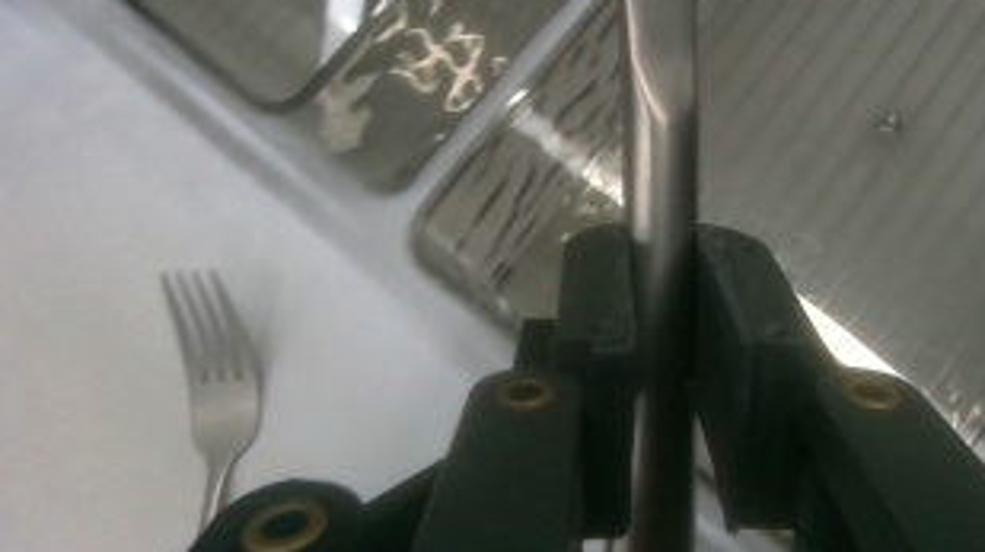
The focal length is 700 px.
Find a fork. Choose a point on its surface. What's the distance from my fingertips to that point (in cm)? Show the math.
Where the fingertips would meet: at (653, 274), depth ≈ 11.2 cm
Fork: at (218, 352), depth ≈ 23.3 cm
Forward = object depth - fingertip depth = 23.3 - 11.2 = 12.1 cm
Right of the fingertips ≈ -13.7 cm
Down from the fingertips ≈ 3.4 cm
Total distance = √(forward² + right² + down²) = √(12.1² + (-13.7)² + 3.4²) = 18.6 cm
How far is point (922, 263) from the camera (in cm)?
22.4
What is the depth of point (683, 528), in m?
0.10
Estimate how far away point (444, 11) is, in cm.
19.5
